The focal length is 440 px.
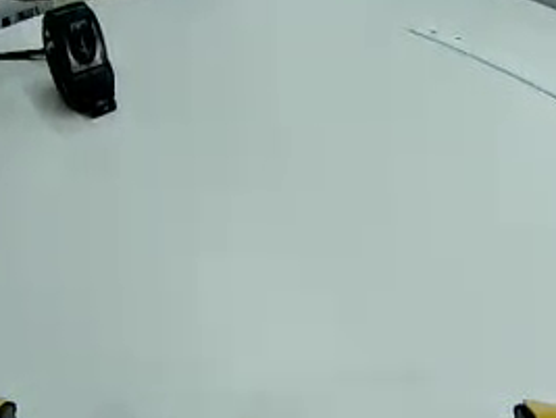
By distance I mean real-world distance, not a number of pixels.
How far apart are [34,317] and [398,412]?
7.23 inches

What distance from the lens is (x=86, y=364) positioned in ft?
0.601

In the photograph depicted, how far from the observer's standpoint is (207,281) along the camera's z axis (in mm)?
225

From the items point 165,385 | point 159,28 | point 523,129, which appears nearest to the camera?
point 165,385

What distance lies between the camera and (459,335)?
20.3 centimetres

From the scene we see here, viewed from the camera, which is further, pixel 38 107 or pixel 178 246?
pixel 38 107

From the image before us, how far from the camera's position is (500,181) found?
300 millimetres

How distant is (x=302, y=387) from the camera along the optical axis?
18.3 cm

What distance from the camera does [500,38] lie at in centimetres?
56.2

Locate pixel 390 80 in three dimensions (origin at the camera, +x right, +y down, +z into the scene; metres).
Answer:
(0.113, -0.128, 0.418)

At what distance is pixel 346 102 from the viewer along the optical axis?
376 millimetres

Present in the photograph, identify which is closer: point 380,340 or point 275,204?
point 380,340

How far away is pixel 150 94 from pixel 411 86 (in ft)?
0.816

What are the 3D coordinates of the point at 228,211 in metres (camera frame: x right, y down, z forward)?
(-0.030, 0.001, 0.266)

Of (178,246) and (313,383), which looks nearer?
(313,383)

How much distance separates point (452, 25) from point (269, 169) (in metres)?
0.458

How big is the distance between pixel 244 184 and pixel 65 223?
0.118m

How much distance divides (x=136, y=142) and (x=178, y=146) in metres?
0.034

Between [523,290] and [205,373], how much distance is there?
18.1 centimetres

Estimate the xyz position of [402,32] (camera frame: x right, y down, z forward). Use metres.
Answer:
(0.170, -0.235, 0.543)

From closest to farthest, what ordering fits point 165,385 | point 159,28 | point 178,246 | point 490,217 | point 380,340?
1. point 165,385
2. point 380,340
3. point 178,246
4. point 490,217
5. point 159,28

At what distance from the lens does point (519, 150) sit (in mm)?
336

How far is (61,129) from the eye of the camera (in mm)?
335
